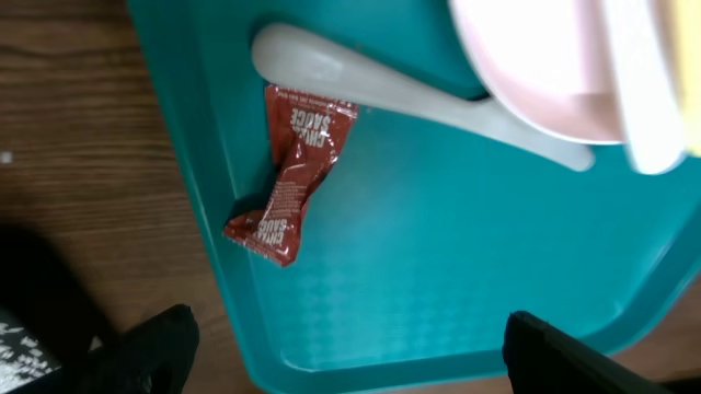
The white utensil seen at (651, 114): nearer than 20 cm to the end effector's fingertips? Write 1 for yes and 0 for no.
1
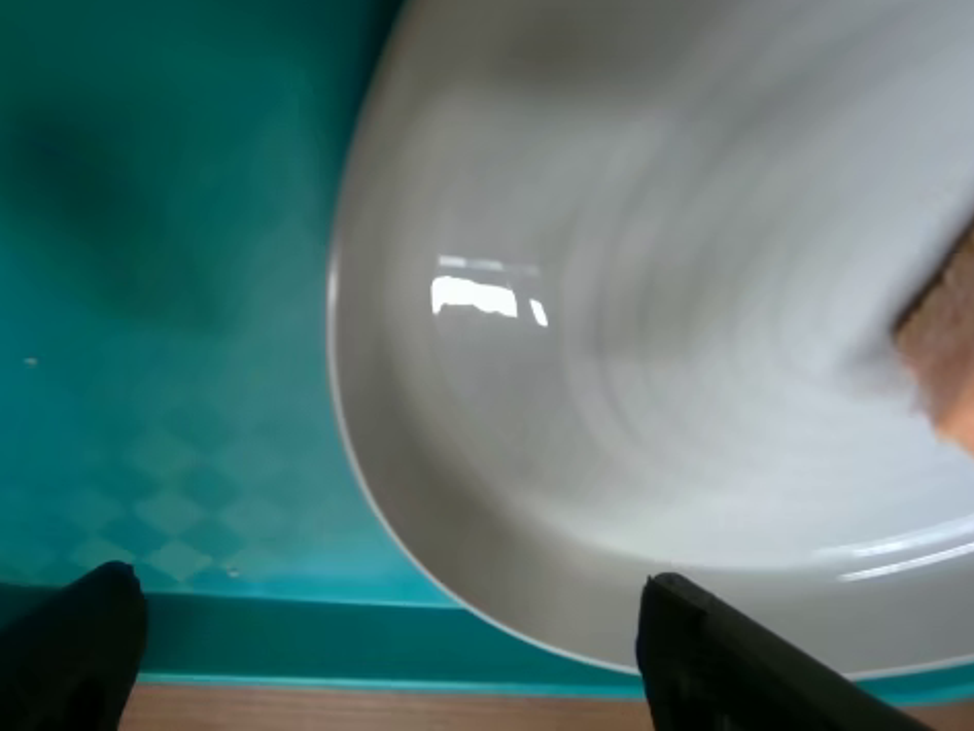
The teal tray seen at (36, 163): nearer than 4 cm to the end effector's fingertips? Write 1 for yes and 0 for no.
0
